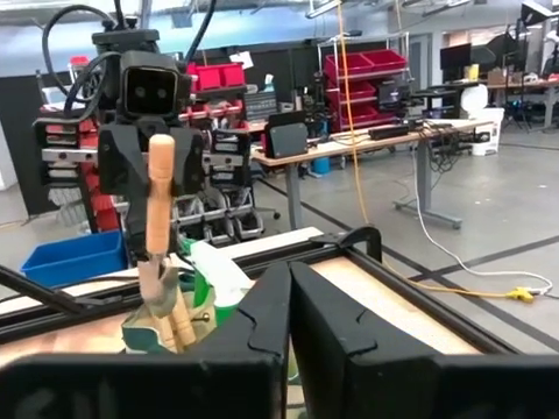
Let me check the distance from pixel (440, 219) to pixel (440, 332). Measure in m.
Roughly 2.81 m
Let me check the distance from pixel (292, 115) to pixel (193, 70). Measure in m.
Roughly 0.63 m
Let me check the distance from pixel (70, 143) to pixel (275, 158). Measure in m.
Roughly 2.01 m
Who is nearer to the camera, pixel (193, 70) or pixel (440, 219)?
Pixel (193, 70)
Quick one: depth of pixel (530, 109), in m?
Roughly 5.78 m
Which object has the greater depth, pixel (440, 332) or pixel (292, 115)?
Pixel (292, 115)
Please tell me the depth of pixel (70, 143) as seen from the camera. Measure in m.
Roughly 0.31 m
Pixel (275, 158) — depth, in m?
Roughly 2.29 m
